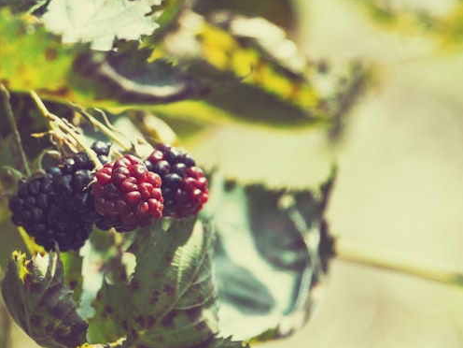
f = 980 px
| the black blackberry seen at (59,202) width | 2 cm |
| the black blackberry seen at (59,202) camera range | 22 cm |
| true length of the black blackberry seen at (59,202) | 3 cm |
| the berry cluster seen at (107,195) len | 4 cm |
